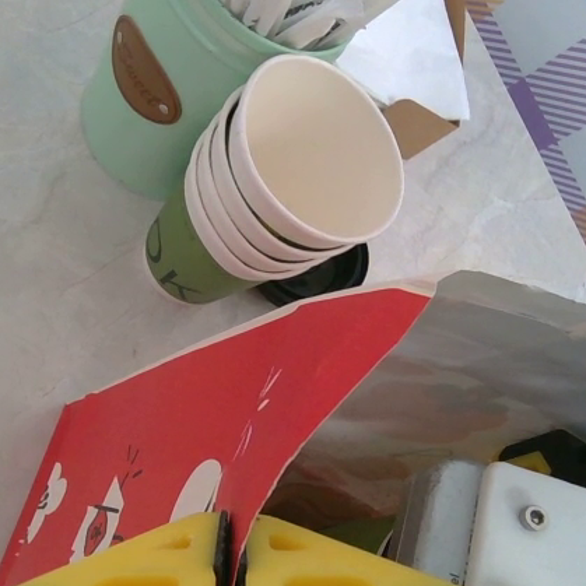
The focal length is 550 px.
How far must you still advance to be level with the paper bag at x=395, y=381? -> Roughly 7.7 centimetres ahead of the tips.
